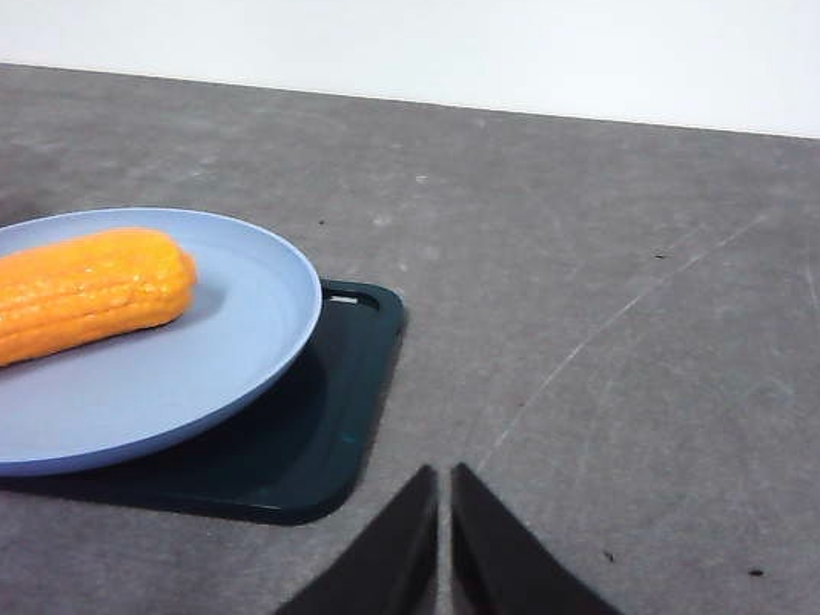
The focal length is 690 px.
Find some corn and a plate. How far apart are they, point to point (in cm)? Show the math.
Corn: pixel (31, 304), depth ~ 29.5 cm
Plate: pixel (119, 397), depth ~ 29.9 cm
Offset across the image ~ 5.3 cm
Depth offset = 29.9 - 29.5 = 0.4 cm
Total distance = sqrt(offset across the image**2 + depth offset**2) = sqrt(5.3**2 + 0.4**2) = 5.3 cm
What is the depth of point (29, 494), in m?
0.263
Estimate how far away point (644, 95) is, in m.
0.681
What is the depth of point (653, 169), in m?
0.597
